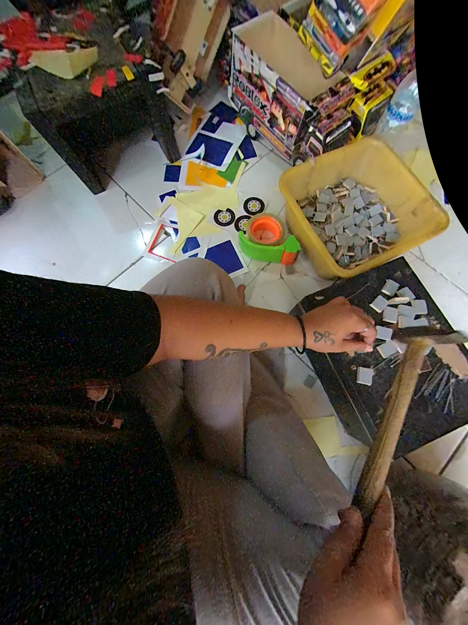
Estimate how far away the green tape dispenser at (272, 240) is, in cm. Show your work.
Edge pixels: (238, 242), (299, 242)
Physical size ≈ 15.0 cm
Size in pixels = 299 - 238 = 61 px
Focal length ≈ 210 px
Depth = focal length · physical size / size in pixels = 210 · 15.0 / 61 = 51.6 cm
